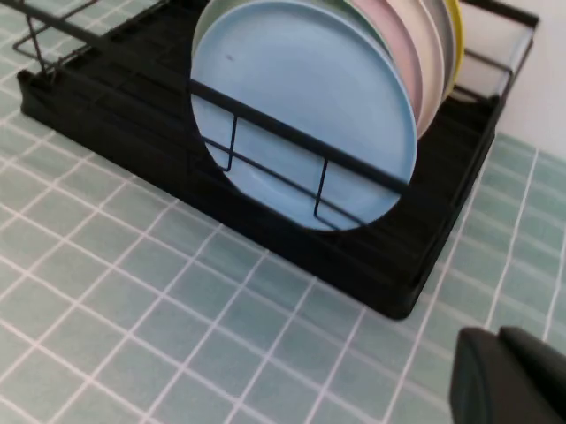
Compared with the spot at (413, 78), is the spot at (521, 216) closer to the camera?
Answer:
No
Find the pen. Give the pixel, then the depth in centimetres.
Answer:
No pen in view, so I can't say.
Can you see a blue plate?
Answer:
Yes
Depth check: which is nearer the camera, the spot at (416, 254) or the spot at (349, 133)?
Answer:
The spot at (349, 133)
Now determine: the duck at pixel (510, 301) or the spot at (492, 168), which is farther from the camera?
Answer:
I can't see the duck here.
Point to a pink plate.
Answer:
(403, 53)
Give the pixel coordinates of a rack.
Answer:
(116, 97)
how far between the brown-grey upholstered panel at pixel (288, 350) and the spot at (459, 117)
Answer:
I can't tell, because I don't see any brown-grey upholstered panel.
